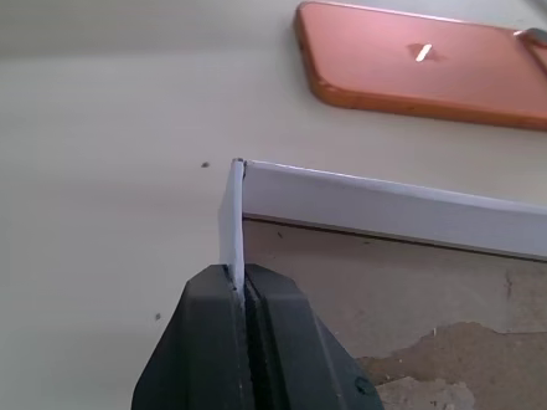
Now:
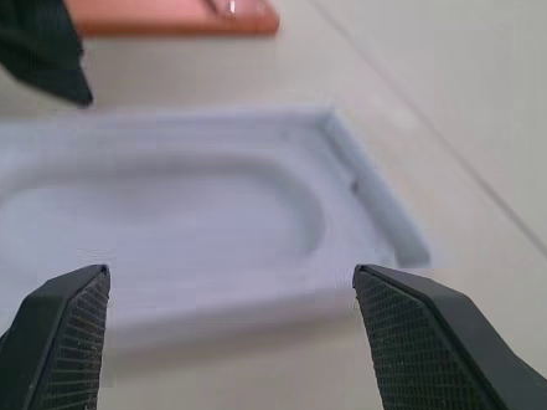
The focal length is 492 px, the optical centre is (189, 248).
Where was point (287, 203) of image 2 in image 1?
out of view
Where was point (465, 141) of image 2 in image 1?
out of view
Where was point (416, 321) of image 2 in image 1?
on the gripper
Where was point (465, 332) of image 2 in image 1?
on the gripper
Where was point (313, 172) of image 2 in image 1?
out of view
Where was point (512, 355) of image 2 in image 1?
on the gripper
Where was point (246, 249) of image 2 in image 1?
out of view
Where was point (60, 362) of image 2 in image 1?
on the gripper
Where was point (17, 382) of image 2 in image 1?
on the gripper
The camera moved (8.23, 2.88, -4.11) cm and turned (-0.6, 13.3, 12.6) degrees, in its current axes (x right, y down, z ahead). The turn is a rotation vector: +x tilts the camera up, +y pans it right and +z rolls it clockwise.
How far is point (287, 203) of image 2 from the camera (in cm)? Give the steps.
Match in image 1: out of view, so can't triangulate
Depth by eye ≈ 21.8 cm
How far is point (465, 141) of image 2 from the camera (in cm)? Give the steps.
Match in image 1: out of view, so can't triangulate
Depth by eye ≈ 27.7 cm
